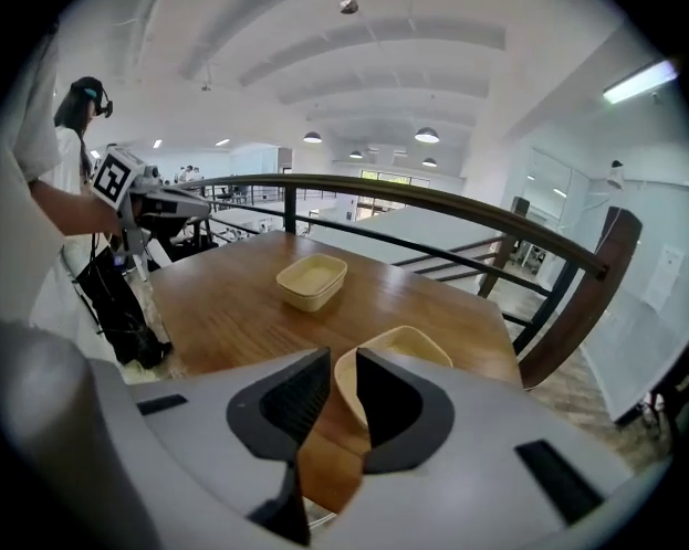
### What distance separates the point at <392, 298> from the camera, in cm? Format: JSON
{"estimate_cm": 42.6}

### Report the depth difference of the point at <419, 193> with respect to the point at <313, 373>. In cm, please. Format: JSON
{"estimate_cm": 47.2}

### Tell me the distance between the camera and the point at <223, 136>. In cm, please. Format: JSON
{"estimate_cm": 343.9}

